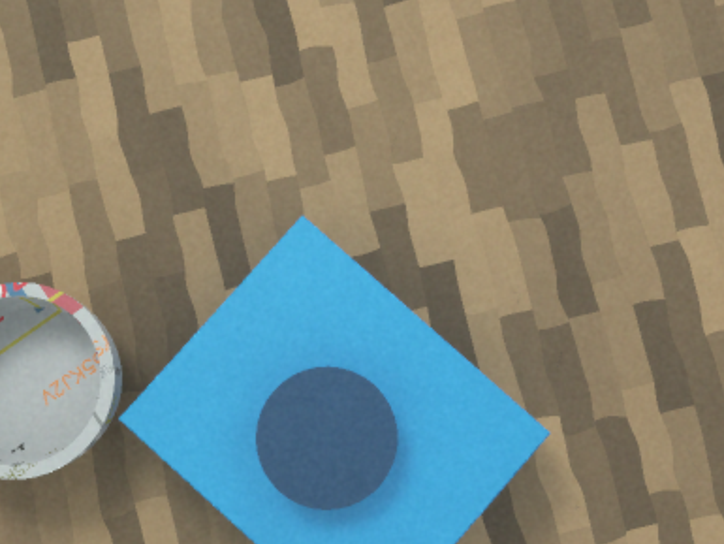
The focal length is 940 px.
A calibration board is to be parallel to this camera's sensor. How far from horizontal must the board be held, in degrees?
8
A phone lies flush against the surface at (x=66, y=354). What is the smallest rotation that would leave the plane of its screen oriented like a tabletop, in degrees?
0
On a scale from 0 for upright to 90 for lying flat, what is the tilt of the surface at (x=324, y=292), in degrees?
90
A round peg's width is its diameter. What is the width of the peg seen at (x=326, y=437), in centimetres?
4
